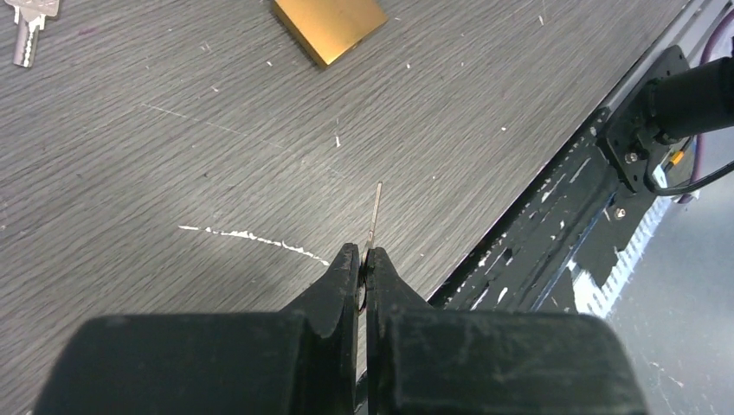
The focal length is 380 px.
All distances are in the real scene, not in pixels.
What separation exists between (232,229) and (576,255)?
0.884 ft

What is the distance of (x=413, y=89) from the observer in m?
0.254

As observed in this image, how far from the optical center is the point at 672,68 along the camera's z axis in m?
0.404

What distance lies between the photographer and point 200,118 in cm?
19.1

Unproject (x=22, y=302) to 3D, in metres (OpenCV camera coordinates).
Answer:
(-0.142, 0.038, 0.152)

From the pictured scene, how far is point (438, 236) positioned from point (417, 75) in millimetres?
111

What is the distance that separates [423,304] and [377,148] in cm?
16.1

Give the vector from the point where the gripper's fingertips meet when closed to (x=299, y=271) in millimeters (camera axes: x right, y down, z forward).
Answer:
(-34, 16, 56)

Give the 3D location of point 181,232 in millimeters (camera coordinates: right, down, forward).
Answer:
(-90, 11, 181)

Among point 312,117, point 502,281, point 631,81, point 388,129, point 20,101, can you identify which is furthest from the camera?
point 631,81

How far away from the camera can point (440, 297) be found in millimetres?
247

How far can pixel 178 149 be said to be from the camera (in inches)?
7.27

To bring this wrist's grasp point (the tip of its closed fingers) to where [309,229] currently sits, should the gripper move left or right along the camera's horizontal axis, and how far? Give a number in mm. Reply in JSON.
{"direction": "left", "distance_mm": 30}

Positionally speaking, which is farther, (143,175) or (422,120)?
(422,120)

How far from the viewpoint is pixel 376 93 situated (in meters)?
0.240

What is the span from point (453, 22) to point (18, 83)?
0.259 m

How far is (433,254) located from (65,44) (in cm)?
22.3

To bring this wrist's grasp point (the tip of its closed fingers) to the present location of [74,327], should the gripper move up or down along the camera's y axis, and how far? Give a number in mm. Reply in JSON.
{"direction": "down", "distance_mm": 33}

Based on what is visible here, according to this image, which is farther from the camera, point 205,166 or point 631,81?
point 631,81

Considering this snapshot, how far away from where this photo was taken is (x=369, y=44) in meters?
0.242

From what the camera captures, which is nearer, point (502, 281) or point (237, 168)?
point (237, 168)

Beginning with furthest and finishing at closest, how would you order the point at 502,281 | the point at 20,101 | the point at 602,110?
the point at 602,110 → the point at 502,281 → the point at 20,101

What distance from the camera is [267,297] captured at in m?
0.196

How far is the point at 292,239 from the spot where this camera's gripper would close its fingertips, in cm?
6.8

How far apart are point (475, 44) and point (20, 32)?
269 mm

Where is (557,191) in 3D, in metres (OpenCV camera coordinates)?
(0.160, -0.016, 0.311)

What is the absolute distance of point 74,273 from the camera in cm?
16.1
